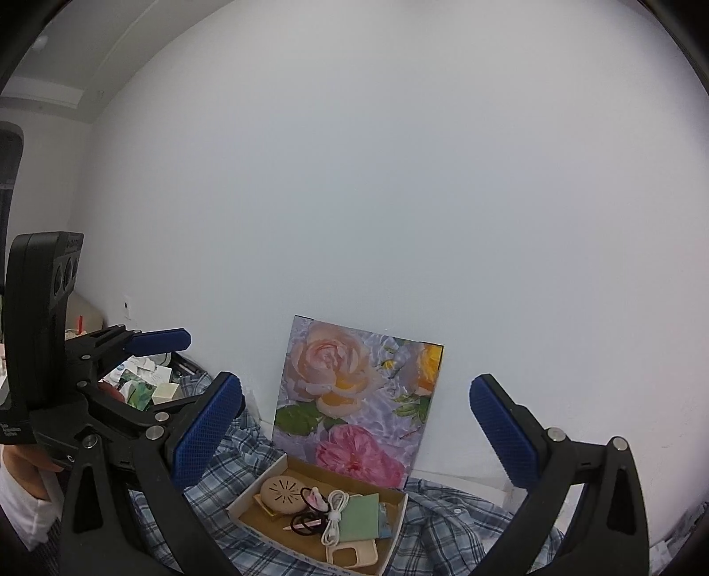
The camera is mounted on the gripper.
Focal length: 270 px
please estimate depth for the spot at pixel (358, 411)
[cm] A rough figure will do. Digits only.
47
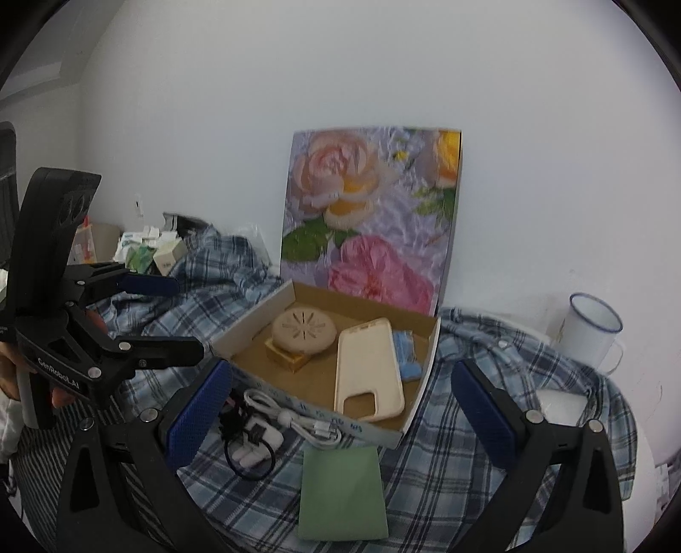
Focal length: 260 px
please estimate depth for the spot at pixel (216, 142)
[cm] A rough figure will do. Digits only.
53
